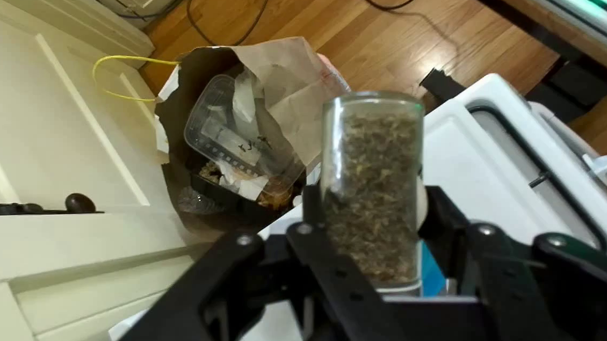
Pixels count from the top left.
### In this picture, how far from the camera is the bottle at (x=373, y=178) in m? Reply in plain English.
The bottle at (x=373, y=178) has a depth from the camera of 0.152 meters.

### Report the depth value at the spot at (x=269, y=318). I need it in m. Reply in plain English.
From where the picture was taken, the spot at (x=269, y=318) is about 0.499 meters away.

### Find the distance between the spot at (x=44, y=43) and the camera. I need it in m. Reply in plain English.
The camera is separated from the spot at (x=44, y=43) by 1.187 meters.

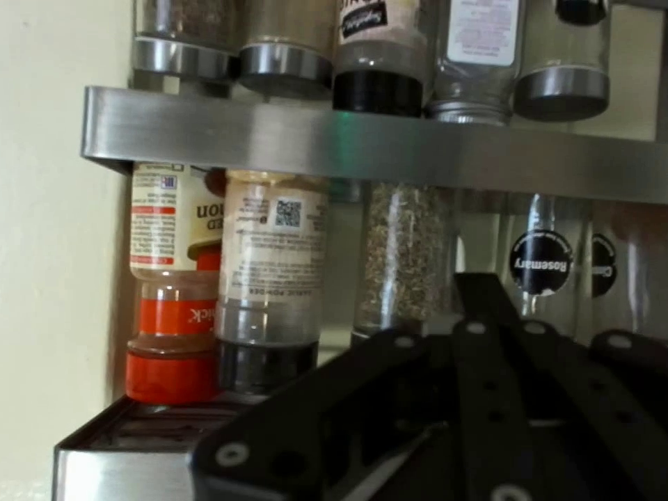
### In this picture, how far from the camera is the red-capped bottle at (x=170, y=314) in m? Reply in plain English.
The red-capped bottle at (x=170, y=314) has a depth from the camera of 0.226 meters.

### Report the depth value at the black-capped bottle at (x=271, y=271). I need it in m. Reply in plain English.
From where the picture was taken, the black-capped bottle at (x=271, y=271) is about 0.205 meters away.

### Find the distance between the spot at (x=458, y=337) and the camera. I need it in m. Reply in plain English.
The camera is separated from the spot at (x=458, y=337) by 0.121 meters.

